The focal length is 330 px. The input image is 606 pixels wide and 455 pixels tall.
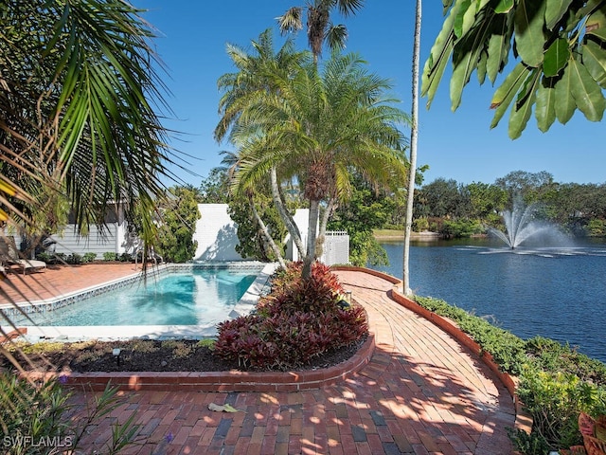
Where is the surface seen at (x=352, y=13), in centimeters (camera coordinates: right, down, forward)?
(186, -801, 1226)

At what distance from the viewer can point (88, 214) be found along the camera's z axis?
101 inches

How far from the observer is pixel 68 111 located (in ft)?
5.05

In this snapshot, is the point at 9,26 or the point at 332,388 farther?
the point at 332,388

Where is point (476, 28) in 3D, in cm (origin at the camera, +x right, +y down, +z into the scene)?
(76, -87, 144)

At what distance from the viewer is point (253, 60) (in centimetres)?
1206

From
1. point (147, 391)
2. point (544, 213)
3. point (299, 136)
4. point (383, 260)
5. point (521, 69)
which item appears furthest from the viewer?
point (544, 213)

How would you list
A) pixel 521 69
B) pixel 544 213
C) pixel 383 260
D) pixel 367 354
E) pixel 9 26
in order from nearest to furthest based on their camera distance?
pixel 521 69 → pixel 9 26 → pixel 367 354 → pixel 383 260 → pixel 544 213

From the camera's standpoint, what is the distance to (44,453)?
2.18 meters

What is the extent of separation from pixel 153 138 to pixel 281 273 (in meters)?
8.65

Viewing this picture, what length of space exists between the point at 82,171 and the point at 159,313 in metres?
8.23

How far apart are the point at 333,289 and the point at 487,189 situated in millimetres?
47146

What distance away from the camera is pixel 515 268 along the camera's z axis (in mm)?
17406

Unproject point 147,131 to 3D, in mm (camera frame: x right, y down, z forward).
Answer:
(-933, -576, 1958)

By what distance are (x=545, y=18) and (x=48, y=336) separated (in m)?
7.54

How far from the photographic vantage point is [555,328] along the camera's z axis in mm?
8703

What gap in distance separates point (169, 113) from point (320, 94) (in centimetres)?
592

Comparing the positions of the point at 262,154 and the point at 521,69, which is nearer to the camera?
the point at 521,69

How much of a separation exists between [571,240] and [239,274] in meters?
35.6

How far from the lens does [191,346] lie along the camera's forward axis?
5.20 metres

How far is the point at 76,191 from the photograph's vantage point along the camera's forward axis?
8.25 feet

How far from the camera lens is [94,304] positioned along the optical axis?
10.1m

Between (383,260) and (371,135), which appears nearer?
(371,135)
